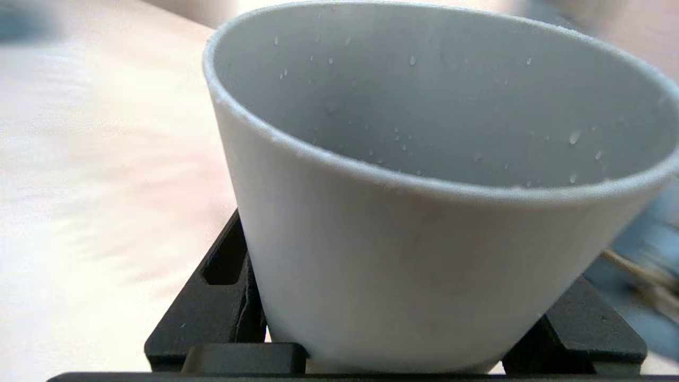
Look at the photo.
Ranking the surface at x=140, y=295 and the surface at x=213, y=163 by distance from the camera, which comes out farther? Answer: The surface at x=213, y=163 is farther.
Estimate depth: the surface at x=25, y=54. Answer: It's roughly 0.553 meters from the lens.
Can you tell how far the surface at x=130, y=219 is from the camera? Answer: Around 0.335 meters.
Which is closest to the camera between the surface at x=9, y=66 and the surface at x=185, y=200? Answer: Looks like the surface at x=185, y=200.
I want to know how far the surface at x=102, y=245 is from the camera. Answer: The camera is 0.307 meters from the surface at x=102, y=245.
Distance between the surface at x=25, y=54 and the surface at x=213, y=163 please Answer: Close to 0.425 meters.
